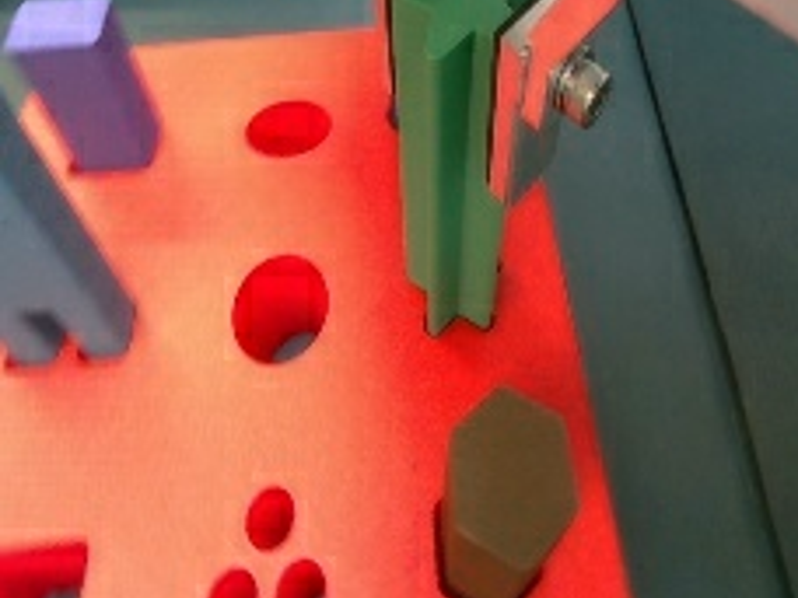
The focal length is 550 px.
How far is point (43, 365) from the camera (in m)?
0.191
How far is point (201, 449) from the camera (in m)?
0.180
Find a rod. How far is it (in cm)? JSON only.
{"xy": [449, 162], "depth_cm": 15.1}
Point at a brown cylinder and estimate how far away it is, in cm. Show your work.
Position in the image: (498, 505)
Edge pixels: (445, 478), (561, 535)
Size in pixels = sqrt((561 - 445)^2 + (535 - 478)^2) = 129 px
Actual size ≈ 2.8 cm
Depth = focal length * actual size / size in pixels = 550 * 2.8 / 129 = 11.9 cm
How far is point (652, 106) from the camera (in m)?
0.328
